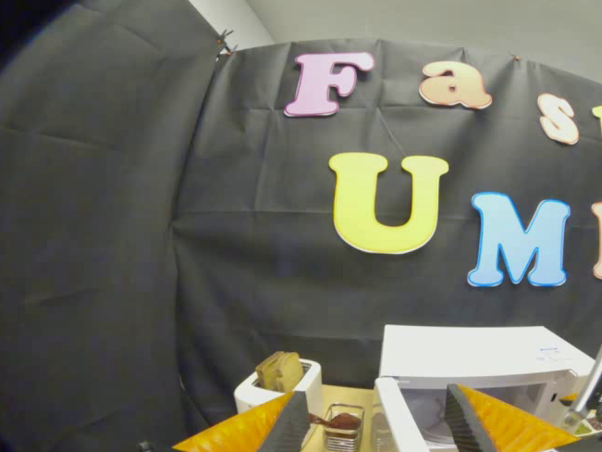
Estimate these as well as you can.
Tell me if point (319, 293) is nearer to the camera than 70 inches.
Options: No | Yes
Yes
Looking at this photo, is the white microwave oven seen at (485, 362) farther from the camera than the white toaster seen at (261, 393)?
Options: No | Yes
No
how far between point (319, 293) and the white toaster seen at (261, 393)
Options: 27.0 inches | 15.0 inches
15.0 inches
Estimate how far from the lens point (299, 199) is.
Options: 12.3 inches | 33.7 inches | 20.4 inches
33.7 inches
